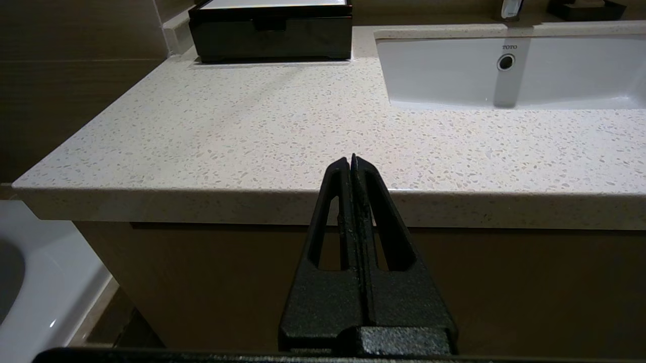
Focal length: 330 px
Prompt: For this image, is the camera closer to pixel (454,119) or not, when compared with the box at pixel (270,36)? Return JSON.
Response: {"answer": true}

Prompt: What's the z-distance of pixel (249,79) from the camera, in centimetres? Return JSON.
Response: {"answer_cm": 41.2}

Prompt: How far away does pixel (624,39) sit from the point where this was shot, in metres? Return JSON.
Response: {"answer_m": 0.556}

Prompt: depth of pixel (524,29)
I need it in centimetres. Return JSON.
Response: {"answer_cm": 56.2}

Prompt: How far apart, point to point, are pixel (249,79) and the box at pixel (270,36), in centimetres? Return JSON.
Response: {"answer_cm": 7.4}

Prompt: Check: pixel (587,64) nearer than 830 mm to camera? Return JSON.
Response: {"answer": true}

